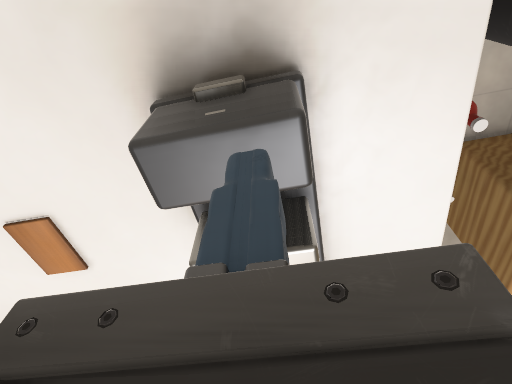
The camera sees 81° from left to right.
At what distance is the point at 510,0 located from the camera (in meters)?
0.47

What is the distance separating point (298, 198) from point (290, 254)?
6.7cm

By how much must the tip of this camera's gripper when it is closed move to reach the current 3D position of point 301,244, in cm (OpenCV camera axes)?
(3.9, 5.5, 8.9)

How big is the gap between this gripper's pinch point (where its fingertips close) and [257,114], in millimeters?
45

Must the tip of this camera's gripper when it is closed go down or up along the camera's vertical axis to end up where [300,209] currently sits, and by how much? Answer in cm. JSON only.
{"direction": "down", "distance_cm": 2.9}

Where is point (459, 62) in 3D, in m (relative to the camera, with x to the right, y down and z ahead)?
(0.166, -0.106, 0.246)

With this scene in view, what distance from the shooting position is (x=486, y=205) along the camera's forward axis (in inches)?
42.25

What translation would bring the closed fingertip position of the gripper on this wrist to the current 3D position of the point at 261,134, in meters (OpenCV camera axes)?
(0.006, -0.023, 0.030)

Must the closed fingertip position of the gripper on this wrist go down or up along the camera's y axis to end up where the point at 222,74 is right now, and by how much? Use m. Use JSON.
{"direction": "up", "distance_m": 0.087}

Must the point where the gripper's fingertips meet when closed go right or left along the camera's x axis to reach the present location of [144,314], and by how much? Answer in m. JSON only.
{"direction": "left", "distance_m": 0.022}

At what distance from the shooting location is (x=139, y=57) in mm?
248

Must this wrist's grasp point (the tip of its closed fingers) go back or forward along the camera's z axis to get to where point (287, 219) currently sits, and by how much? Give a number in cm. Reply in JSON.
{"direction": "forward", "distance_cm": 11.7}

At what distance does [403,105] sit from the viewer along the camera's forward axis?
0.878 feet

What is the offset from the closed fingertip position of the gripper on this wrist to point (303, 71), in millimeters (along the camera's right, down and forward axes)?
(42, -88, 98)

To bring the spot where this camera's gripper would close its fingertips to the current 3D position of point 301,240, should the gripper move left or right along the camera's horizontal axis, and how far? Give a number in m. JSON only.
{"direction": "right", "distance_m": 0.039}

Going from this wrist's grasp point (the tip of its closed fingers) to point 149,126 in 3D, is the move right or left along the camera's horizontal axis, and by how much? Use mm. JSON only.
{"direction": "left", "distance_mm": 71}

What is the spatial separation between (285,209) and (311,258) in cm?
5.6

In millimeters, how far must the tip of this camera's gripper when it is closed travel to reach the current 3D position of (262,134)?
38

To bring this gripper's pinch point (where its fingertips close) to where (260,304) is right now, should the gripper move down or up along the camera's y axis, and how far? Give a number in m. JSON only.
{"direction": "down", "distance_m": 0.036}

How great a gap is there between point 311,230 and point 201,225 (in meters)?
0.10
